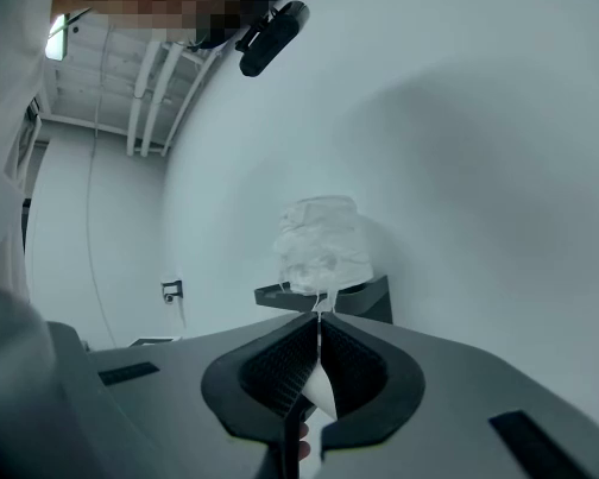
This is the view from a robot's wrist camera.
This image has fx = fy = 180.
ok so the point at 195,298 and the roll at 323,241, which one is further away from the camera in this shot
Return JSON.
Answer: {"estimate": "point at 195,298"}
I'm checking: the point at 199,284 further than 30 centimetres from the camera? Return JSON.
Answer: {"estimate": true}
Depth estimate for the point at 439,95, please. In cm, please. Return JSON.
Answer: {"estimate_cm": 14.9}
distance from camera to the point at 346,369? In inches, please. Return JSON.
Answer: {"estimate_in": 3.3}
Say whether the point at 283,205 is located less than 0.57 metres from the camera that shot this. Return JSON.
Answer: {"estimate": true}
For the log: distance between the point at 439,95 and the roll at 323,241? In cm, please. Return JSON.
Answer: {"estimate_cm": 24.7}
